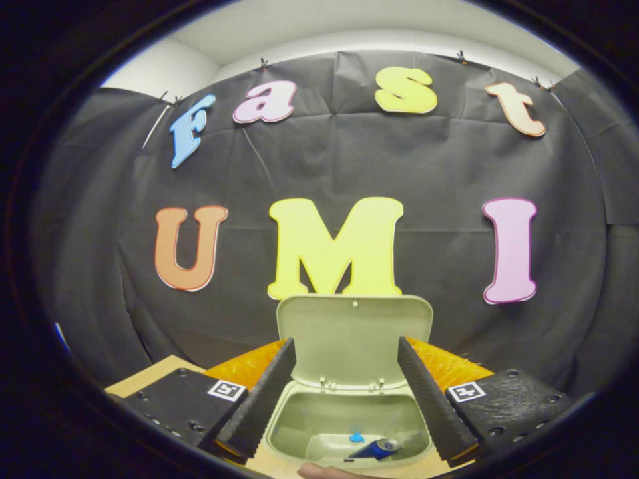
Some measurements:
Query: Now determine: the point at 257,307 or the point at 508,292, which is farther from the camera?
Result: The point at 257,307.
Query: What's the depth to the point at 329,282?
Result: ~20.1 inches.
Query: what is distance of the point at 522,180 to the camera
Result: ~13.7 inches.
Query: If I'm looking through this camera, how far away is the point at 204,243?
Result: ~22.8 inches.
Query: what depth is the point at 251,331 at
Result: ~21.0 inches.
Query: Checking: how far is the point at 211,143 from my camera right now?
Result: ~23.7 inches.
